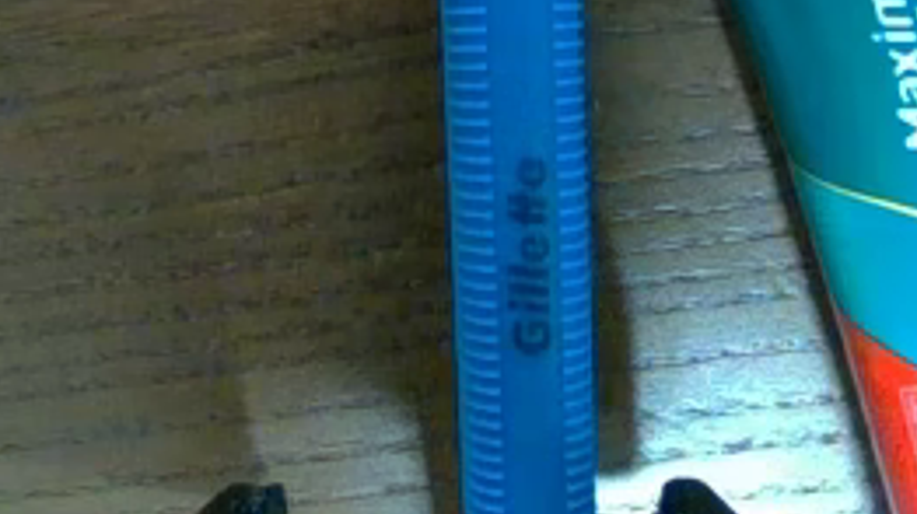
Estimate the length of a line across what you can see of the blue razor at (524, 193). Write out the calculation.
Physical span ≈ 1.1 cm
Opposite edges: (449, 196), (589, 192)
Span in the image = sqrt((589 - 449)^2 + (196 - 192)^2) = 140 px
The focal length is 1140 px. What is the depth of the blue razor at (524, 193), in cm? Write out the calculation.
Distance = focal length * physical span / span in the image = 1140 * 1.1 / 140 = 9.0 cm
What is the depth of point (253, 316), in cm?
10.1
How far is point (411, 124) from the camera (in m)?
0.10
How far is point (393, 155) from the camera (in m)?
0.10
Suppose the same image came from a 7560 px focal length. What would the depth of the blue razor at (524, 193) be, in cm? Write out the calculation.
Distance = focal length * physical span / span in the image = 7560 * 1.1 / 140 = 59.4 cm
